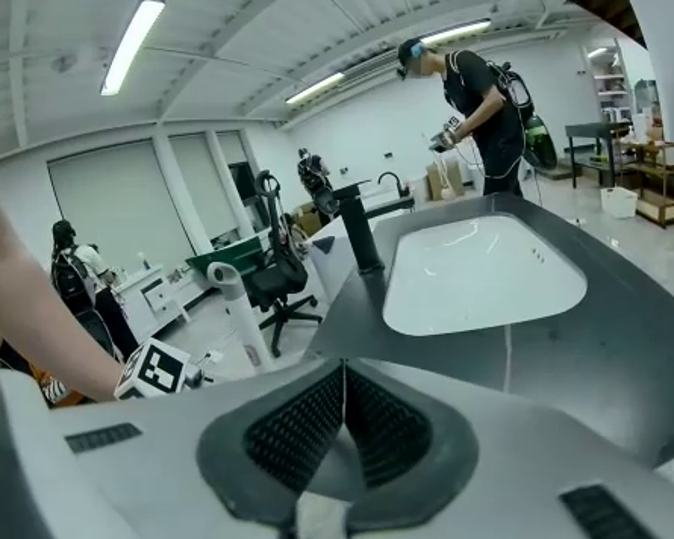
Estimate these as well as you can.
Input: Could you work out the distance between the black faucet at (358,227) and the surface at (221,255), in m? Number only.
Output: 2.93
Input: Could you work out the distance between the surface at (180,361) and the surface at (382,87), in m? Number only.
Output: 5.05
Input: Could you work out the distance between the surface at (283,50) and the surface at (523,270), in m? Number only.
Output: 3.63
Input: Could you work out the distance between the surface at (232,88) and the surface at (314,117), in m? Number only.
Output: 2.07
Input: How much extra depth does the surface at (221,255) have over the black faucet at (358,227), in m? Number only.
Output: 2.46
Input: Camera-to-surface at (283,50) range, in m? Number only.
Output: 2.24
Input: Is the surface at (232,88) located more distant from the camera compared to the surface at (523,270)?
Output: yes
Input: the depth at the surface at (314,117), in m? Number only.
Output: 4.36
